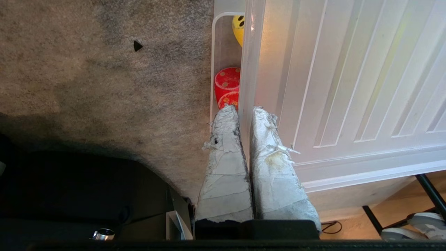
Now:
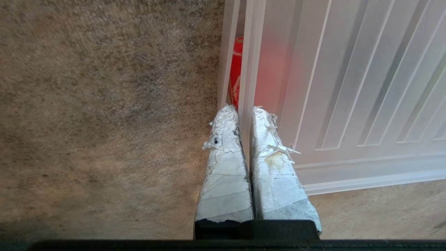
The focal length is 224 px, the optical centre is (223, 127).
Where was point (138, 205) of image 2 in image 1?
[168, 156]
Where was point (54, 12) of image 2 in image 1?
[121, 64]
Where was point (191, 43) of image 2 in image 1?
[195, 72]
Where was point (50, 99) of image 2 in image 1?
[118, 102]
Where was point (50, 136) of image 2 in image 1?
[117, 120]
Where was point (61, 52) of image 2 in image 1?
[124, 81]
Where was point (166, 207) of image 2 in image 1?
[185, 157]
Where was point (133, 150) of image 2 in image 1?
[164, 126]
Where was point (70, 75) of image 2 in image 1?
[129, 91]
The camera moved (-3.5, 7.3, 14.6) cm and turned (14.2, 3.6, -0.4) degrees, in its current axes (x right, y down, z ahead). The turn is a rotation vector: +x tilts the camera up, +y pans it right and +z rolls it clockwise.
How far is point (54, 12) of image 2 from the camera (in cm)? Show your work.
Same point in image 1: (121, 64)
Lens distortion: small
Corrected for the turn = (121, 64) rotated by (-14.2, -3.6, 0.4) degrees = (108, 119)
Shift in y = 119 - 12 = 107 px
Pixels from centre = 119 - 127 = -8 px
Depth = (focal length * move down - pixels from centre * move ahead) / shift = (224 * 7.3 - (-8) * 14.6) / 107 = (1635.2 - (-116.8)) / 107 = 1752 / 107 = 16.4 cm
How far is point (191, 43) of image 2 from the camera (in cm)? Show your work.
Same point in image 1: (195, 72)
Lens distortion: small
Corrected for the turn = (195, 72) rotated by (-14.2, -3.6, 0.4) degrees = (182, 128)
Shift in y = 128 - 43 = 85 px
Pixels from centre = 128 - 127 = 1 px
Depth = (focal length * move down - pixels from centre * move ahead) / shift = (224 * 7.3 - 1 * 14.6) / 85 = (1635.2 - 14.6) / 85 = 1620.6 / 85 = 19.1 cm
